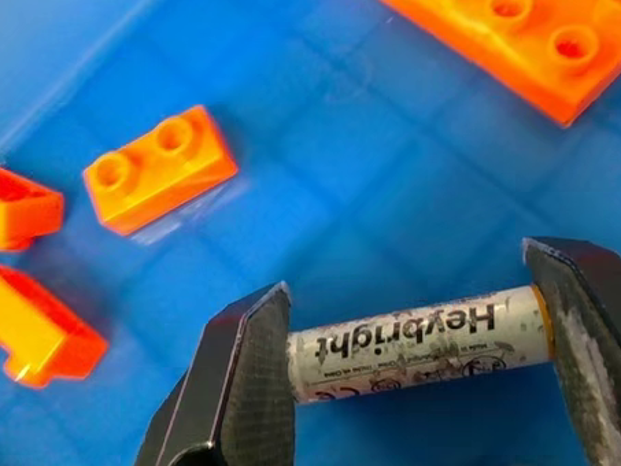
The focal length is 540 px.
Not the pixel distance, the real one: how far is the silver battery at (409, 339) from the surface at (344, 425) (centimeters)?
2.4 cm.
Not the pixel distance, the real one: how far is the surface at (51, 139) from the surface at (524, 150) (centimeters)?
12.2 cm.
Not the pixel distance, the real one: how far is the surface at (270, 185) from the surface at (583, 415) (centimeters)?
8.1 cm.
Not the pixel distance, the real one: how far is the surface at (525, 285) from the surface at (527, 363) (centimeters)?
1.8 cm.
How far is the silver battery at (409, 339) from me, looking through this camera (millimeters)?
94 mm.
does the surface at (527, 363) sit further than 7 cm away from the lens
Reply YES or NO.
YES.
